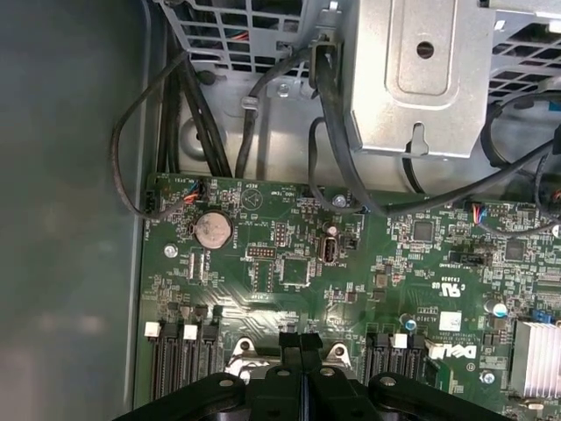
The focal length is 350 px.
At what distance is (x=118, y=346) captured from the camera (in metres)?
0.185

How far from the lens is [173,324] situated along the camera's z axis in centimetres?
18.7

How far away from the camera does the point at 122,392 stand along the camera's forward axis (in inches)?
7.61

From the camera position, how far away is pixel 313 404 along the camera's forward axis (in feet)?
0.356

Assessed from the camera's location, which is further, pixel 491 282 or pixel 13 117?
pixel 491 282

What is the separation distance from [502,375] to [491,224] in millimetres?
95

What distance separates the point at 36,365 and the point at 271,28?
156 mm

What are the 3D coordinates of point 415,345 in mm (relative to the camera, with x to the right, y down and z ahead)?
(75, 72, 191)

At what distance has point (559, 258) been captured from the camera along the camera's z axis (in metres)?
0.212

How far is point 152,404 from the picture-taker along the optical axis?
0.091 meters

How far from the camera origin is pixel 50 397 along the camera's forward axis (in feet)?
0.406

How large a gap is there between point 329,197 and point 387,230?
0.132 ft

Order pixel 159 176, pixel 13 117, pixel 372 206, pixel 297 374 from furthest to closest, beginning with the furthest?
pixel 159 176 → pixel 372 206 → pixel 297 374 → pixel 13 117

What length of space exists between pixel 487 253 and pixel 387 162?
82 millimetres

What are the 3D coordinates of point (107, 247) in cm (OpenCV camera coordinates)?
(-8.1, 1.5, 16.2)

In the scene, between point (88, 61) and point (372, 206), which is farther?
point (372, 206)

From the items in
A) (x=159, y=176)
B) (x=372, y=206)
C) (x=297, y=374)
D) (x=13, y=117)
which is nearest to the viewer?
(x=13, y=117)

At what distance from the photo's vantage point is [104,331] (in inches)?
6.53

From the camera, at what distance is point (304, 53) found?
162 mm

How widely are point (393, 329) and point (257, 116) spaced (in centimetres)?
15.5

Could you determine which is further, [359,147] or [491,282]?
[491,282]

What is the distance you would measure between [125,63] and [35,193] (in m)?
0.087

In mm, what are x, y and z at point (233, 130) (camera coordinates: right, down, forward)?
(-29, -53, 217)
